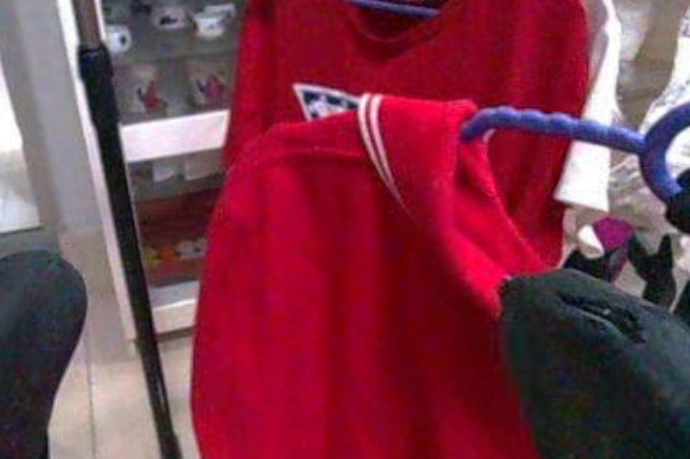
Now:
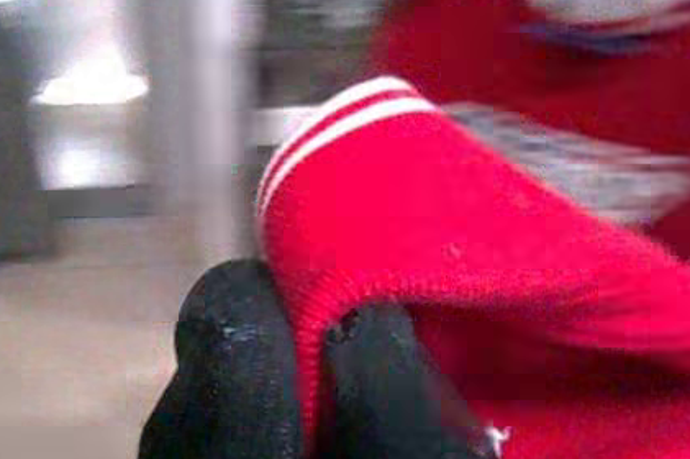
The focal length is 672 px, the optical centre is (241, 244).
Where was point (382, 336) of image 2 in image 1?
on the gripper
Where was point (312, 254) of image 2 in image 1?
moved
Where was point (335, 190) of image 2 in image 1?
moved
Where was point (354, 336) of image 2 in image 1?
on the gripper
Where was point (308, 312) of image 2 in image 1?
moved
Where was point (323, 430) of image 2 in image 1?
on the gripper
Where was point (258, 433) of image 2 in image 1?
on the gripper
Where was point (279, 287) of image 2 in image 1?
on the gripper
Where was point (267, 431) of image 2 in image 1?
on the gripper
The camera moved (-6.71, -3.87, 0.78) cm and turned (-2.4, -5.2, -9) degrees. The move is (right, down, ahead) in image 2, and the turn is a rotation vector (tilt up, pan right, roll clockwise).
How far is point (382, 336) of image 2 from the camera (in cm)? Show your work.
In image 1: it moves with the camera, so can't triangulate
Depth by eye ~ 7.0 cm
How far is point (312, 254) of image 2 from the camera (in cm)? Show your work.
In image 1: it moved, so can't triangulate
Depth by eye ~ 7.7 cm
